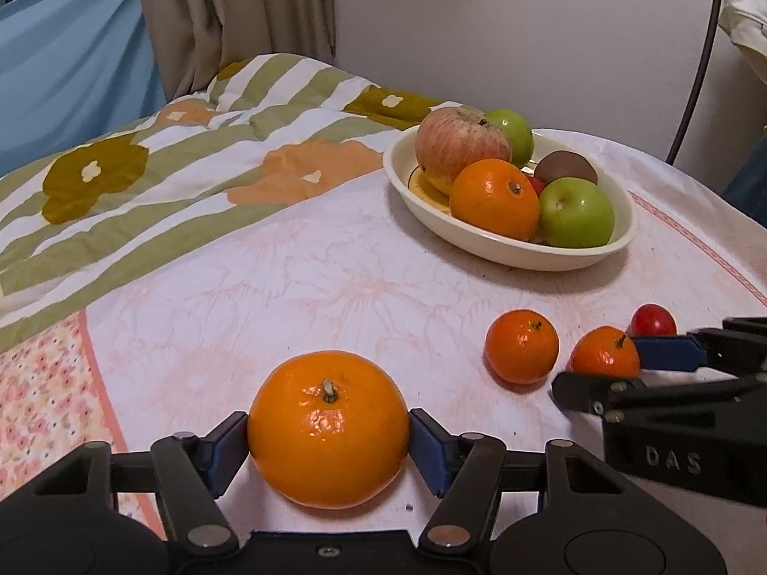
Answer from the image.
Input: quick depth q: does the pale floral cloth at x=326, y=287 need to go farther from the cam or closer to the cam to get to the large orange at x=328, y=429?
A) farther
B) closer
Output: B
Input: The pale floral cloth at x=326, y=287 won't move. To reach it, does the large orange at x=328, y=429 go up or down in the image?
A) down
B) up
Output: B
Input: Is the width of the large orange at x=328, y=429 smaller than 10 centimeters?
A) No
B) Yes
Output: B
